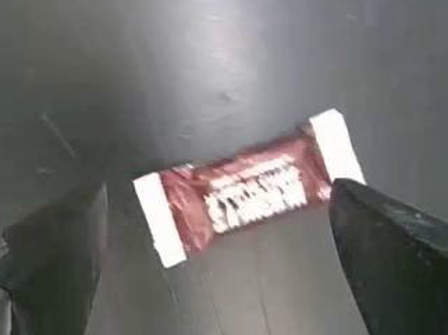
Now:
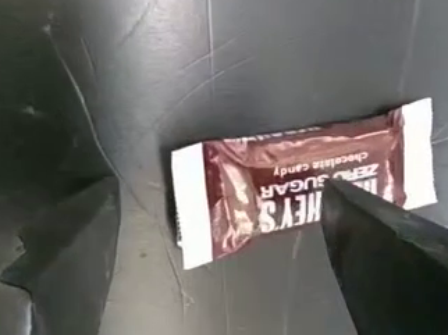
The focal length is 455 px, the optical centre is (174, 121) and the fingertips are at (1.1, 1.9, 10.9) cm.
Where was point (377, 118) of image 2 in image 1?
[290, 133]
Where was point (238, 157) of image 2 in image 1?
[186, 179]
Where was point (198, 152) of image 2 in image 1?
[155, 179]
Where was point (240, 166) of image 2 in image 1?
[189, 184]
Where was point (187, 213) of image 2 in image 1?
[154, 223]
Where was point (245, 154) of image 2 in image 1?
[191, 176]
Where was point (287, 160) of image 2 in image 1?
[224, 175]
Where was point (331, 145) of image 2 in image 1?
[259, 158]
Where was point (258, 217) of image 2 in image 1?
[210, 221]
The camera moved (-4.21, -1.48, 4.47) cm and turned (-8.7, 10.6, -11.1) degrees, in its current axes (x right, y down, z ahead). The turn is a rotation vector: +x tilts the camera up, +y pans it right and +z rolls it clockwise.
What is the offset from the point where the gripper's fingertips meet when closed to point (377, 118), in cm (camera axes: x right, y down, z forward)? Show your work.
Same point in image 1: (290, 133)
Lens distortion: small
With the camera's turn undone = (290, 133) rotated by (8.7, -10.6, 11.1) degrees = (206, 78)
Parallax in x = 206 - 377 = -171 px
Pixels from centre = 206 - 174 = 32 px
Depth = (focal length × move right - pixels from centre × move ahead) / parallax = (455 × (-4.21) - 32 × 4.47) / (-171) = (-1915.55 - 143.04) / (-171) = -2058.59 / (-171) = 12.0 cm
Right of the camera = (x - centre x) × depth / focal length = (377 - 174) × 12.0 / 455 = 5.4 cm
Down from the camera = (y - centre y) × depth / focal length = (118 - 121) × 12.0 / 455 = -0.1 cm
Offset = (right, down, depth) - fingertips = (5.4, -0.1, 12.0) - (1.1, 1.9, 10.9) = (4.3, -2.0, 1.1) cm
Would the fingertips close on that exact spot? no
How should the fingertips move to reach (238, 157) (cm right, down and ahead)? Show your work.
Same point in image 1: (186, 179)
Lens distortion: small
With the camera's turn undone = (186, 179) rotated by (8.7, -10.6, 11.1) degrees = (97, 103)
Parallax in x = 97 - 238 = -141 px
Pixels from centre = 97 - 174 = -77 px
Depth = (focal length × move right - pixels from centre × move ahead) / parallax = (455 × (-4.21) - (-77) × 4.47) / (-141) = (-1915.55 - (-344.19)) / (-141) = -1571.36 / (-141) = 11.1 cm
Right of the camera = (x - centre x) × depth / focal length = (238 - 174) × 11.1 / 455 = 1.6 cm
Down from the camera = (y - centre y) × depth / focal length = (157 - 121) × 11.1 / 455 = 0.9 cm
Offset = (right, down, depth) - fingertips = (1.6, 0.9, 11.1) - (1.1, 1.9, 10.9) = (0.5, -1.0, 0.2) cm
Would the fingertips close on that exact spot? maybe
